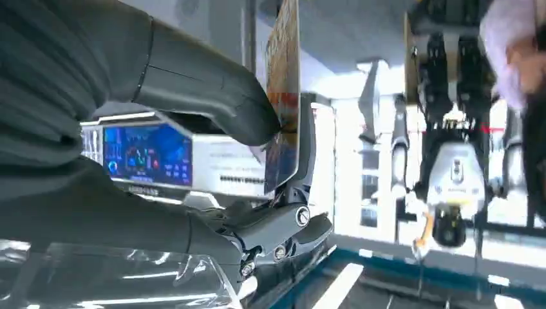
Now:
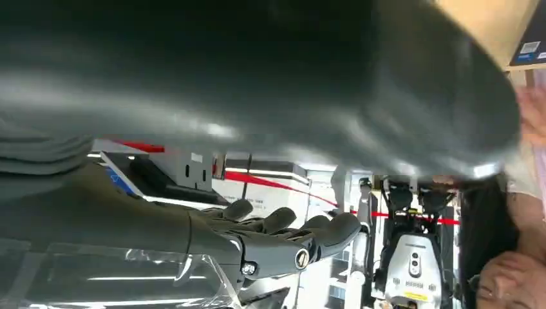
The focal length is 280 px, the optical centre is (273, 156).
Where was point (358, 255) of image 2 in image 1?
[397, 171]
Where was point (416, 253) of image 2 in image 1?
[458, 160]
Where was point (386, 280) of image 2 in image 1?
[428, 190]
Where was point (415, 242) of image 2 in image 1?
[456, 150]
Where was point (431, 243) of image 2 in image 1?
[474, 149]
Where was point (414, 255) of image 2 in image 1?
[456, 162]
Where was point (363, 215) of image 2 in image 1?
[400, 131]
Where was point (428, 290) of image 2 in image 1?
[471, 194]
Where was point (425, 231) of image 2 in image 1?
[466, 138]
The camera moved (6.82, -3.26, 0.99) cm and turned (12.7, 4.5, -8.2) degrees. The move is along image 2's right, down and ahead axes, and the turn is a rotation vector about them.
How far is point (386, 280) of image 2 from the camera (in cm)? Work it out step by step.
Same point in image 1: (428, 190)
Lens distortion: small
Without the rotation = (428, 190) rotated by (-12.7, -4.5, 8.2) degrees = (398, 274)
Shift in x = 398 - 386 = 12 px
Pixels from centre = 398 - 273 = 125 px
Depth = (focal length × move right - pixels from centre × move ahead) / shift = (280 × 6.82 - 125 × 0.99) / 12 = (1909.6 - 123.75) / 12 = 1785.85 / 12 = 148.8 cm
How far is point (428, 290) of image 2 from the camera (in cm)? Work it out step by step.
Same point in image 1: (471, 194)
Lens distortion: small
Without the rotation = (471, 194) rotated by (-12.7, -4.5, 8.2) degrees = (440, 284)
Shift in x = 440 - 428 = 12 px
Pixels from centre = 440 - 273 = 167 px
Depth = (focal length × move right - pixels from centre × move ahead) / shift = (280 × 6.82 - 167 × 0.99) / 12 = (1909.6 - 165.33) / 12 = 1744.27 / 12 = 145.4 cm
